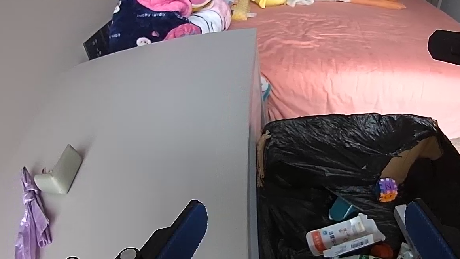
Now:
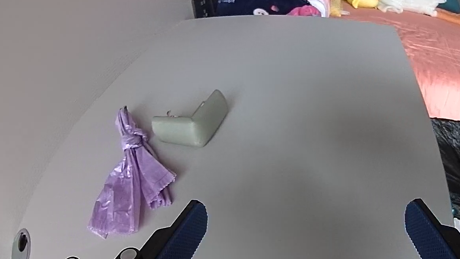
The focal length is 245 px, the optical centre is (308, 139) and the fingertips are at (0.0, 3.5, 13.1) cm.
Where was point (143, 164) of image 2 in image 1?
[35, 214]
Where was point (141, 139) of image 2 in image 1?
[34, 193]
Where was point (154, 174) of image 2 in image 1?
[39, 221]
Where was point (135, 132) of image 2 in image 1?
[29, 188]
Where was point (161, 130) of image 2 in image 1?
[41, 185]
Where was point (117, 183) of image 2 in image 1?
[24, 230]
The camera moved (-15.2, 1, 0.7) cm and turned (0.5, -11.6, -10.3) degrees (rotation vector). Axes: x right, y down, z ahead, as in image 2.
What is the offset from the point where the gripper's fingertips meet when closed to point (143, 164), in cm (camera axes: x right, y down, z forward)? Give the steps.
Match in image 1: (35, 214)
Lens distortion: too large to triangulate
Depth by eye ≈ 19.3 cm
Right of the camera ≈ -15.6 cm
Down from the camera ≈ 2.4 cm
From the fingertips = (right, down, depth) − fingertips = (-15.6, 2.4, 19.3) − (0.0, 3.5, 13.1) = (-15.6, -1.1, 6.2) cm
Would the fingertips close on that exact spot? no
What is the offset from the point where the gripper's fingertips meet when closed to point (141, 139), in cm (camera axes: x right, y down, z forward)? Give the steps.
Match in image 1: (34, 193)
Lens distortion: too large to triangulate
Depth by eye ≈ 21.5 cm
Right of the camera ≈ -17.7 cm
Down from the camera ≈ -0.1 cm
From the fingertips = (right, down, depth) − fingertips = (-17.7, -0.1, 21.5) − (0.0, 3.5, 13.1) = (-17.7, -3.6, 8.4) cm
Would the fingertips close on that exact spot? no
